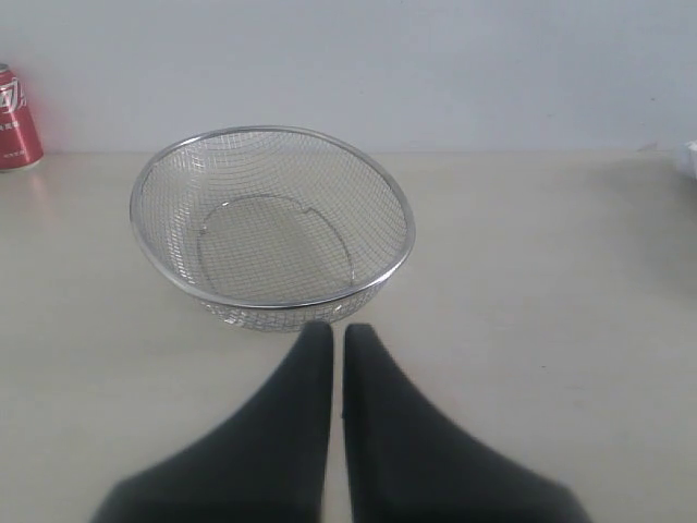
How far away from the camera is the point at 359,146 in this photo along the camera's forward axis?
2.254 feet

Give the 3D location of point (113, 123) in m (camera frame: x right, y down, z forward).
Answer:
(-0.287, -0.140, 0.667)

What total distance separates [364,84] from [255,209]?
0.209m

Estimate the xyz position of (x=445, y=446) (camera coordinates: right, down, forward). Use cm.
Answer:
(1.4, 2.9, 7.5)

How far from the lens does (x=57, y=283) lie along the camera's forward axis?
458 millimetres

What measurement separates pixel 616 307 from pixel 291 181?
336mm

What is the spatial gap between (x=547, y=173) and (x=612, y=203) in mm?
87

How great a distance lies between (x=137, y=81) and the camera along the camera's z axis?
24.98 inches

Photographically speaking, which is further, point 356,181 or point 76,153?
point 76,153

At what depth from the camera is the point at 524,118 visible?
66.1 centimetres

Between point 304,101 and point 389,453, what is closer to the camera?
point 389,453

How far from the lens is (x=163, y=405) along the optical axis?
34.5 cm

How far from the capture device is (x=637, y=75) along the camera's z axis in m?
0.631

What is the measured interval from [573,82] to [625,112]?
0.267 ft

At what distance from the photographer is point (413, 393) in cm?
9.1

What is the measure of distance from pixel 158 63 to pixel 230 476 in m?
0.635

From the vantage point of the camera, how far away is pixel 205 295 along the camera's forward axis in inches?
13.26

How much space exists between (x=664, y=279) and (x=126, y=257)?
1.532 feet

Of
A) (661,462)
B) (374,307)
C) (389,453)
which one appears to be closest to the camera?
(389,453)

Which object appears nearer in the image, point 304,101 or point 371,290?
point 371,290

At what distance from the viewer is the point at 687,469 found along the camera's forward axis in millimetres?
302

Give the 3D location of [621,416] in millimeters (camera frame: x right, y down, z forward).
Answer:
(170, 111, 334)

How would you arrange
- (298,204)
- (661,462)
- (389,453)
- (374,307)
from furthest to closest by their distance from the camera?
(298,204) → (374,307) → (661,462) → (389,453)
